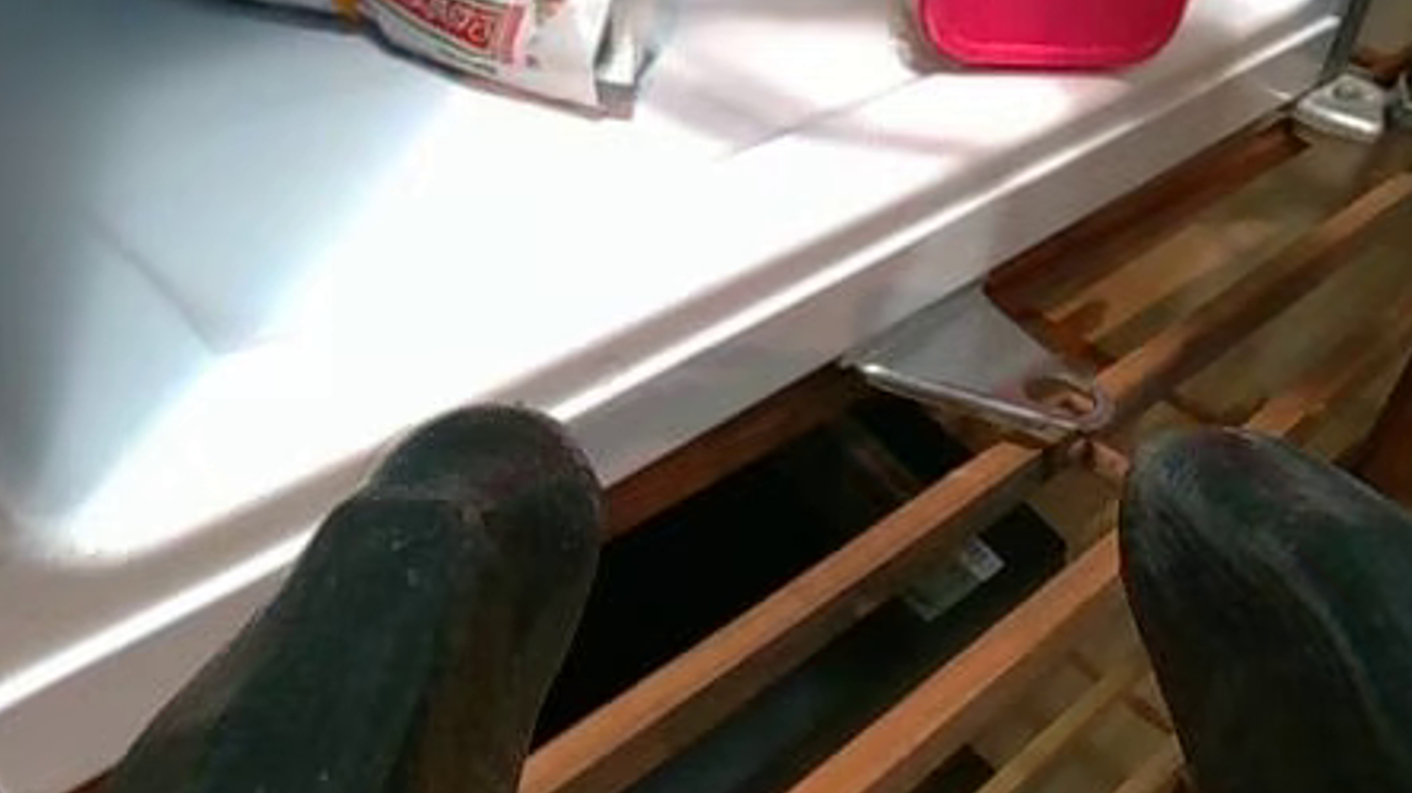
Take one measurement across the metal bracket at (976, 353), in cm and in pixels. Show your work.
Physical span ≈ 4.4 cm
Edges: (897, 328), (1103, 394)
Span in pixels = sqrt((1103 - 897)^2 + (394 - 328)^2) = 216 px
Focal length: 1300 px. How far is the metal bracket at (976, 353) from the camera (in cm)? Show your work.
Depth = focal length * physical span / span in pixels = 1300 * 4.4 / 216 = 26.5 cm
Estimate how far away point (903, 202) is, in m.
0.25
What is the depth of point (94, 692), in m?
0.16
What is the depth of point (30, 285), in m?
0.20
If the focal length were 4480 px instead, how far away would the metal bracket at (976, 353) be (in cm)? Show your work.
Depth = focal length * physical span / span in pixels = 4480 * 4.4 / 216 = 91.3 cm
